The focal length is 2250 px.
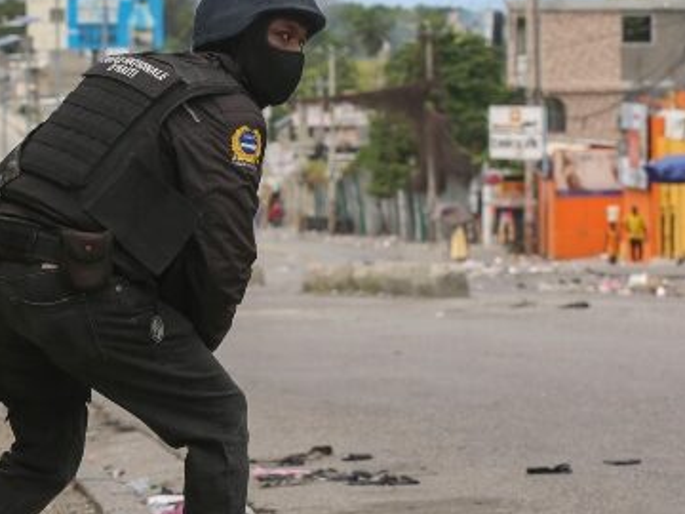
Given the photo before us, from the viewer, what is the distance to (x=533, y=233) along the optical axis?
69.7 metres

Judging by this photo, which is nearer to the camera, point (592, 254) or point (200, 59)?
point (200, 59)

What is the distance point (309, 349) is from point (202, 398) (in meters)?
14.0

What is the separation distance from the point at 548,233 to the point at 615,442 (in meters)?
58.3

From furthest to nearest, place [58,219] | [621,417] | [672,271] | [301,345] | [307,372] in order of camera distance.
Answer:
1. [672,271]
2. [301,345]
3. [307,372]
4. [621,417]
5. [58,219]

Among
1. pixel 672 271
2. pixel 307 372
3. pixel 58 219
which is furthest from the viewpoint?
pixel 672 271

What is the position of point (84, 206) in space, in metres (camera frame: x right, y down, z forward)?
(-0.60, -0.12, 5.20)

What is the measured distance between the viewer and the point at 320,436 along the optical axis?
1191 centimetres

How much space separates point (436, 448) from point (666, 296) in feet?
65.7

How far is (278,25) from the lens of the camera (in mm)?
5445

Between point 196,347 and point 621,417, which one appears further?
point 621,417

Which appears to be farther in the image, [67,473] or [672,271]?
[672,271]

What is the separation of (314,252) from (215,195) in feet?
205

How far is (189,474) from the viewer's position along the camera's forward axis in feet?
17.7

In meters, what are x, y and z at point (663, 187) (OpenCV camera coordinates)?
(8.86, -1.92, 62.81)

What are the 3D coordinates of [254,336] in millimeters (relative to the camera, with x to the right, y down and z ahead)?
(-859, 768, 21885)

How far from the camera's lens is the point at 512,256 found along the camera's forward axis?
65.6 meters

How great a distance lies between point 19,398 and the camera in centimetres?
562

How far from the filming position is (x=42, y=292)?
5246mm

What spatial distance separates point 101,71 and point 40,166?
30cm

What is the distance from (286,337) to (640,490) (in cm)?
1235

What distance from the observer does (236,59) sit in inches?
216

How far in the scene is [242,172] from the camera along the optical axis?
5211mm
